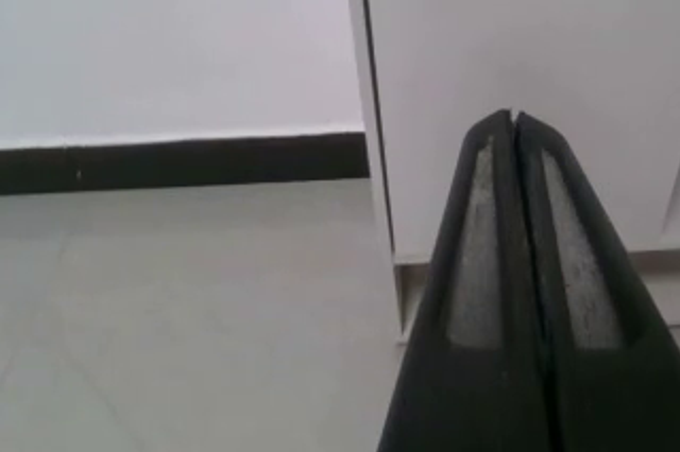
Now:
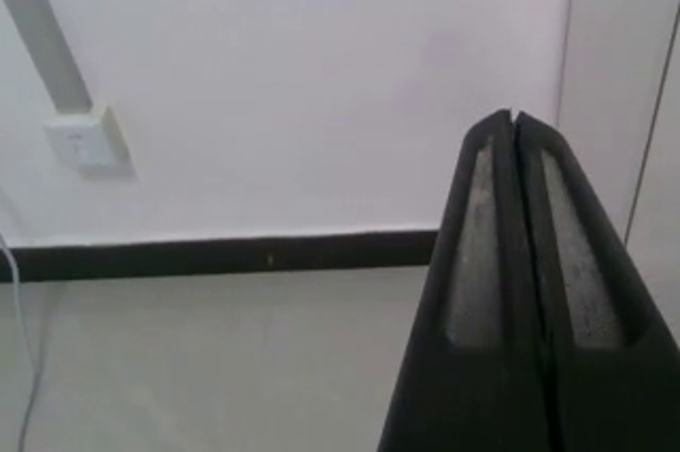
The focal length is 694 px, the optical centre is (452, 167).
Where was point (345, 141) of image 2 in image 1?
[122, 19]
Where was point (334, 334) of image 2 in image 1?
[131, 254]
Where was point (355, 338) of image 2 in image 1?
[155, 259]
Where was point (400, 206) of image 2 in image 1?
[207, 107]
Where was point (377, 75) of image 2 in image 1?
out of view
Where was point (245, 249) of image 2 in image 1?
[34, 160]
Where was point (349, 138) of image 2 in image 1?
[126, 17]
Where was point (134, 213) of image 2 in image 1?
out of view
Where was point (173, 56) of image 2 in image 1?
out of view
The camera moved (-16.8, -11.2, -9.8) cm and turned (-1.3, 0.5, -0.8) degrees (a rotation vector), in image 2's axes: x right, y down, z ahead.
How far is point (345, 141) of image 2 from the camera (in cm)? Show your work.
In image 1: (122, 19)
Lens distortion: small
With the camera's turn undone = (122, 19) rotated by (1.3, -0.5, 0.8) degrees = (115, -3)
Shift in x = 115 - 345 = -230 px
Pixels from centre = 115 - 452 = -337 px
Depth = (focal length * move right - pixels from centre * move ahead) / shift = (694 * (-16.8) - (-337) * (-9.8)) / (-230) = (-11659.2 - 3302.6) / (-230) = -14961.8 / (-230) = 65.1 cm
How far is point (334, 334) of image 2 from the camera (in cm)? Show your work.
In image 1: (131, 254)
Lens distortion: small
With the camera's turn undone = (131, 254) rotated by (1.3, -0.5, 0.8) degrees = (123, 234)
Shift in x = 123 - 334 = -211 px
Pixels from centre = 123 - 452 = -329 px
Depth = (focal length * move right - pixels from centre * move ahead) / shift = (694 * (-16.8) - (-329) * (-9.8)) / (-211) = (-11659.2 - 3224.2) / (-211) = -14883.4 / (-211) = 70.5 cm
